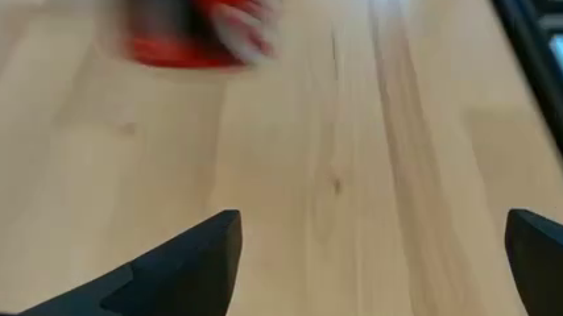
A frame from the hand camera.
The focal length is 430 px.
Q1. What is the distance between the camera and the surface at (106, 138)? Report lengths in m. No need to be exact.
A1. Roughly 0.25 m.

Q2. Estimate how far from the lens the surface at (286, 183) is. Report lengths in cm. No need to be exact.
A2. About 22 cm from the camera.

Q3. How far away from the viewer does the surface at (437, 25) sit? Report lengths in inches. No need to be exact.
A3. Close to 12 in.

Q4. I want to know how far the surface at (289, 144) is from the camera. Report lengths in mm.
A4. The surface at (289, 144) sits about 240 mm away.

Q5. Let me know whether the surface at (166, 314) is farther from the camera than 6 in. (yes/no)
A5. No

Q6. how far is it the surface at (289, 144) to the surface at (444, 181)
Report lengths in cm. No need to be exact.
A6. That's roughly 9 cm.

